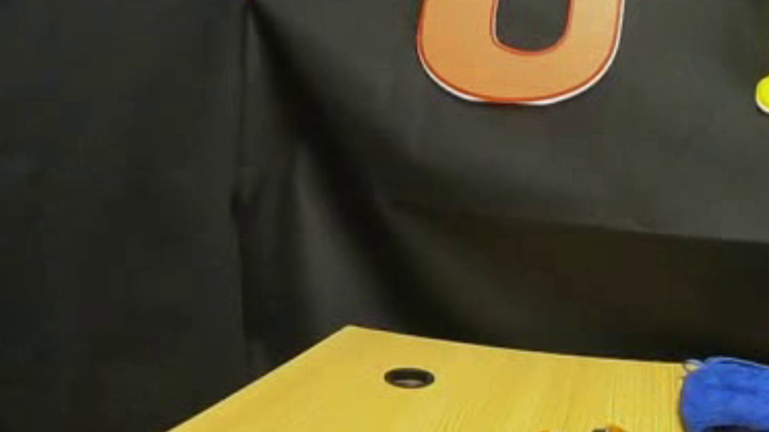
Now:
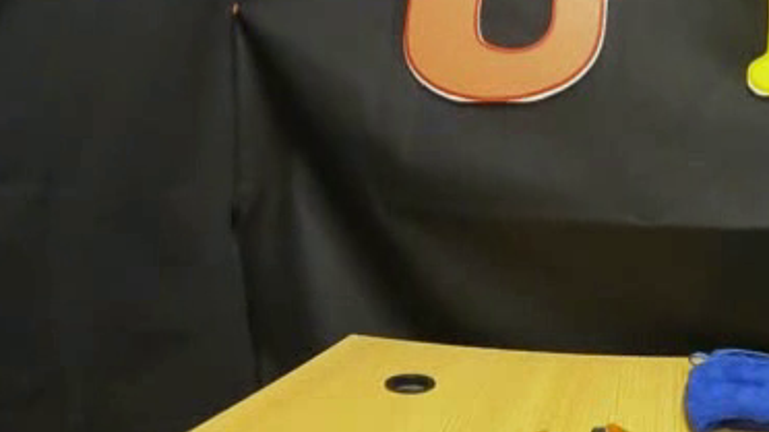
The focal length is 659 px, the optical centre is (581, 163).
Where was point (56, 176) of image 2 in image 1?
[60, 154]
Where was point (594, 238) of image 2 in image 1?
[595, 243]
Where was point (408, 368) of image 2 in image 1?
[406, 363]
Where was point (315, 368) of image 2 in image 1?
[312, 359]
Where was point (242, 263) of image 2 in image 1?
[239, 250]
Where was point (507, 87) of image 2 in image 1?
[519, 89]
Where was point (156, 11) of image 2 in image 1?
out of view
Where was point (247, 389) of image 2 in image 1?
[235, 376]
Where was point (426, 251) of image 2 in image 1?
[425, 246]
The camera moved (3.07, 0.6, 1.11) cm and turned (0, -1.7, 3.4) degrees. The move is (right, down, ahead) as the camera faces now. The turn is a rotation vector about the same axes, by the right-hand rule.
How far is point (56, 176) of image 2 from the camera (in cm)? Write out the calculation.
Same point in image 1: (60, 154)
Lens distortion: too large to triangulate
Estimated depth ≈ 59.3 cm
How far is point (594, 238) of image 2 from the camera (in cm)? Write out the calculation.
Same point in image 1: (595, 243)
Lens distortion: too large to triangulate
Estimated depth ≈ 75.5 cm
